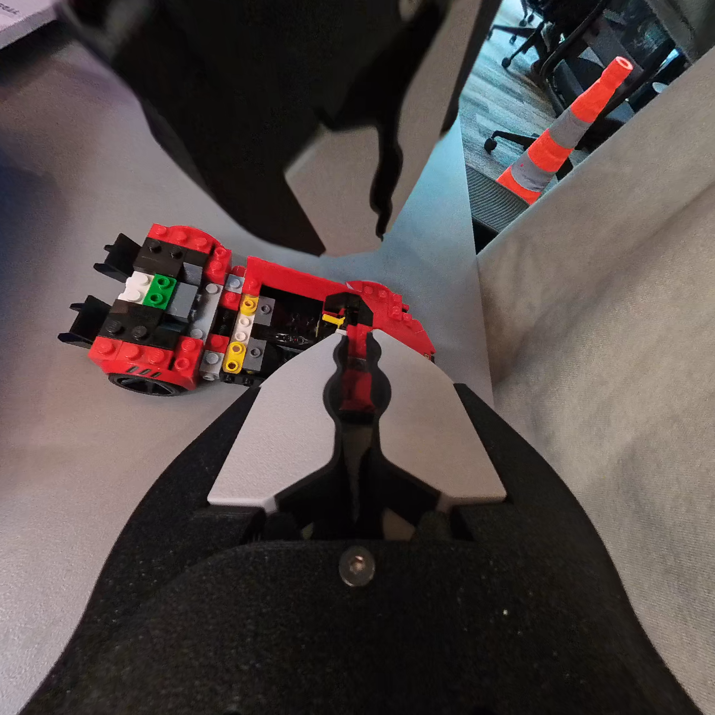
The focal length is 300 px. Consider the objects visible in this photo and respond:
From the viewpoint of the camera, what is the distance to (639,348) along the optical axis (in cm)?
16.7

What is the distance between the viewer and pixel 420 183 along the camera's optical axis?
0.839 ft

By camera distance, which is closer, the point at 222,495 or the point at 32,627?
the point at 222,495

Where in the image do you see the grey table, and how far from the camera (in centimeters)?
[77, 445], 11.3 centimeters

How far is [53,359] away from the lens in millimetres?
120

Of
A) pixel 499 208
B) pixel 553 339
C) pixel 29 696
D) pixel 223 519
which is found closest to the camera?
pixel 223 519

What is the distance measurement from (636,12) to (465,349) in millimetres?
2266

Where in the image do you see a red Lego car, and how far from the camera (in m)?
(186,309), 0.123 m

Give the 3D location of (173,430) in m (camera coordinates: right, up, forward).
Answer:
(-0.077, -0.030, 0.126)

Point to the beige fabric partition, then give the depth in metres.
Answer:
[599, 329], 0.184 metres

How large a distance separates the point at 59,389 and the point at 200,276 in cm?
6.9

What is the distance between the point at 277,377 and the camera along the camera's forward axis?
10.0 centimetres

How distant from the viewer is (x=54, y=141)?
0.510 feet

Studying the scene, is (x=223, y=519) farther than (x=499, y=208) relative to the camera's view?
No

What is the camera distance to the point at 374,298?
15.8cm

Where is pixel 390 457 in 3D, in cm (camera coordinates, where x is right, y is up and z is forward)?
(0.8, -2.4, 7.2)

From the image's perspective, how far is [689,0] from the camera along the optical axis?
186 mm

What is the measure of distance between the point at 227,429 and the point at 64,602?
0.085 meters

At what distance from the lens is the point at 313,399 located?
0.297ft

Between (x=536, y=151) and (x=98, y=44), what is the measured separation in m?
1.106
